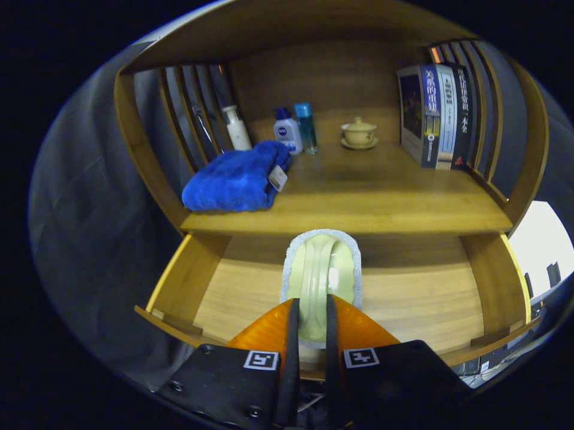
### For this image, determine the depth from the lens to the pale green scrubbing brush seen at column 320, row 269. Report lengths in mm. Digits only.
143

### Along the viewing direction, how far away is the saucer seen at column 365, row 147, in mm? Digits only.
392

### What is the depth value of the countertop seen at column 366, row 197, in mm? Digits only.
265

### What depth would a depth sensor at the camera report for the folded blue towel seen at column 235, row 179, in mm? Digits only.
290

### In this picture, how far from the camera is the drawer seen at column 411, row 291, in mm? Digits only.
233

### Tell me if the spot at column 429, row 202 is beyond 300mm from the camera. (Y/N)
N

